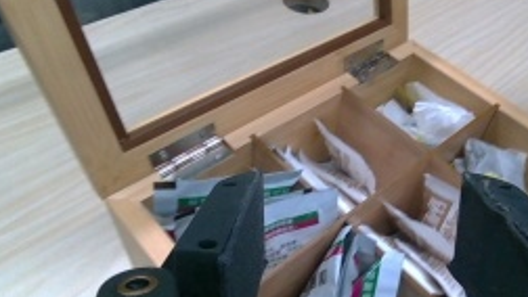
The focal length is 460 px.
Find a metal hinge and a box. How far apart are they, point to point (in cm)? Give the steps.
Metal hinge: pixel (200, 149), depth ≈ 23.6 cm
Box: pixel (218, 120), depth ≈ 24.0 cm
Offset across the image ≈ 1.8 cm
Depth offset = 24.0 − 23.6 = 0.4 cm
Distance = √(offset across the image² + depth offset²) = √(1.8² + 0.4²) = 1.8 cm
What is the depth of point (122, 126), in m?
0.206
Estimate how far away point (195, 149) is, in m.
0.235
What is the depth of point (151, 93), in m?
0.220
